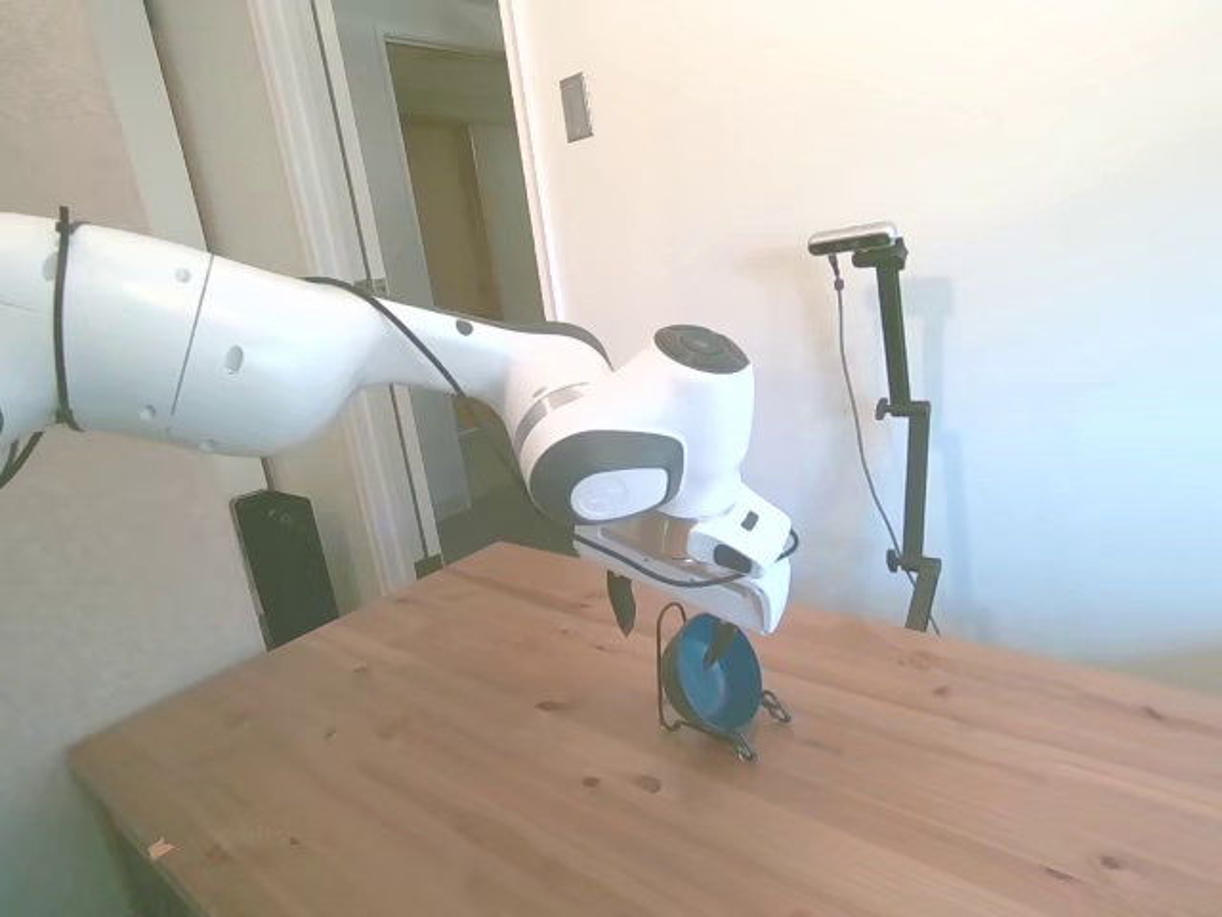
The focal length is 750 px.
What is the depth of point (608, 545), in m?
0.675
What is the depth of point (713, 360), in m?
0.510
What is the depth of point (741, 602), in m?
0.628
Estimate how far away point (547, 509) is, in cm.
52.7
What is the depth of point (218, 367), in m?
0.382
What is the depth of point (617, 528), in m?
0.656
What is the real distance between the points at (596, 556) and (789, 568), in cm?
17.6
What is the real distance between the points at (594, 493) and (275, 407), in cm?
20.8
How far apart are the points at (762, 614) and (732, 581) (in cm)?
3.6
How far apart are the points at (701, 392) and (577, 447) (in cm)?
9.2
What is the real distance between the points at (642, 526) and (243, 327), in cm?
33.0
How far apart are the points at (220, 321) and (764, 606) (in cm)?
44.0
